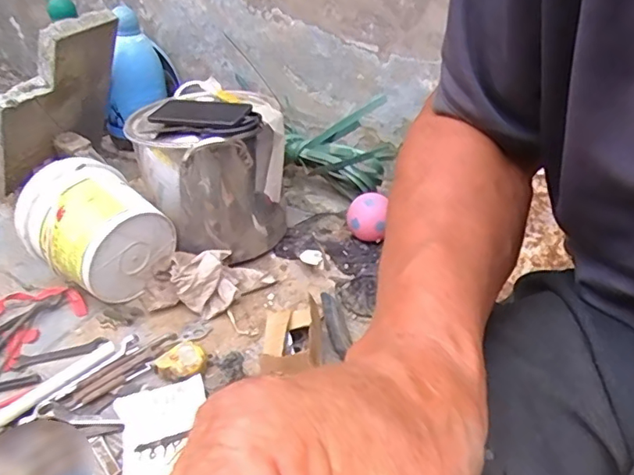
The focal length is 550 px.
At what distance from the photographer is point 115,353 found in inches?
32.11

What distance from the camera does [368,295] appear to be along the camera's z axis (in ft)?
2.988

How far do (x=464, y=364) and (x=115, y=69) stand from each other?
1220 mm

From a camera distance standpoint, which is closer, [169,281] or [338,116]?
[169,281]

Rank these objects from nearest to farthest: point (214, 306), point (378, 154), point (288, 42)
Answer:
1. point (214, 306)
2. point (378, 154)
3. point (288, 42)

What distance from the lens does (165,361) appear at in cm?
78.4

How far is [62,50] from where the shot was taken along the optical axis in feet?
3.292

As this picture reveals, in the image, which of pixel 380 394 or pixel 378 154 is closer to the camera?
pixel 380 394

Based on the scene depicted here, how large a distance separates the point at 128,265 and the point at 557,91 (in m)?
0.776

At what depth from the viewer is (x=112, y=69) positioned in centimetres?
121.0

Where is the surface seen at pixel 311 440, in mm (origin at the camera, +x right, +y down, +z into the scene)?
(-1, 50, 134)

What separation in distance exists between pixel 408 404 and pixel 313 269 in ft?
2.814

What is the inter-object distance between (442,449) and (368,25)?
1018 mm

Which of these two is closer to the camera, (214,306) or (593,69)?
(593,69)

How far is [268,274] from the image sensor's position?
991mm

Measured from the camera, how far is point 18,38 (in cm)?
154.9

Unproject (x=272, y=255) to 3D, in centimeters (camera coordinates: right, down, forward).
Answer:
(-8.4, 3.4, 104.4)

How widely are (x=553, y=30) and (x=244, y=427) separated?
0.717 feet

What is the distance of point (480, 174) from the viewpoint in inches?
11.53

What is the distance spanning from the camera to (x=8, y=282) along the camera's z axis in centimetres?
97.7

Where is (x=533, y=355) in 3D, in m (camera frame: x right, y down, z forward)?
(0.107, 0.058, 0.271)

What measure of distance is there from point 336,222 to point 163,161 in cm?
39.2

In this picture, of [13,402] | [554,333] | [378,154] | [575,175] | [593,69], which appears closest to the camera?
[593,69]
